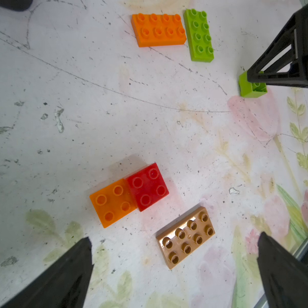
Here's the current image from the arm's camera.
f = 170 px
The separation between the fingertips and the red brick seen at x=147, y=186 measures 0.072 m.
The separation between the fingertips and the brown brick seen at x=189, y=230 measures 0.104 m.
